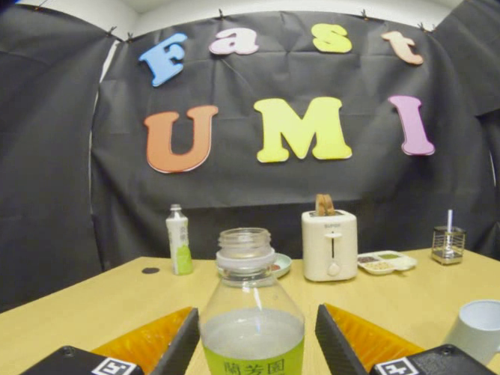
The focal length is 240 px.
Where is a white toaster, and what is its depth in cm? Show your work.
Pixel: (329, 230)
Edges: (302, 246), (357, 244)
Size in the image = √((357 - 302)² + (246 - 244)²) = 55 px
True size ≈ 12.3 cm
Distance = focal length · true size / size in the image = 240 · 12.3 / 55 = 53.7 cm
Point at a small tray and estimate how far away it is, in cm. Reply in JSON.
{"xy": [379, 263], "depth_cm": 56.1}
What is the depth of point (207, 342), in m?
0.11
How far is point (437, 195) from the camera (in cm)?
74.2
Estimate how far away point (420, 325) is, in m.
0.26
